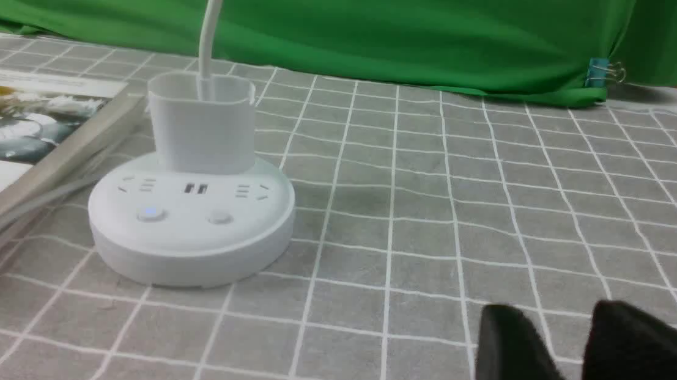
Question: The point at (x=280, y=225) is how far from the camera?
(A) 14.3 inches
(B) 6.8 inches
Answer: (A)

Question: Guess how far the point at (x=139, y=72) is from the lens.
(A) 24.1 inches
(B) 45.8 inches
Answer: (A)

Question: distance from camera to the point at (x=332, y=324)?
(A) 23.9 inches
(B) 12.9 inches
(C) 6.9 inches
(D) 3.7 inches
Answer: (B)

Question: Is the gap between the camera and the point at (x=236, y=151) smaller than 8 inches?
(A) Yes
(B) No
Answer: (B)

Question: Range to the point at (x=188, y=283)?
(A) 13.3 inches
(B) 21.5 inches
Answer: (A)

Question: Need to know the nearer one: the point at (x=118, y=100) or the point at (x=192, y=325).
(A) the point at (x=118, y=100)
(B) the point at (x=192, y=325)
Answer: (B)

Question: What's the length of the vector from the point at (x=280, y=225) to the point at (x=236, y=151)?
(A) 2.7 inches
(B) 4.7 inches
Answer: (A)

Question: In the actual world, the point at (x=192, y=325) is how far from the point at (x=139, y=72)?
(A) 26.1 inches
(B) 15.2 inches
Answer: (B)

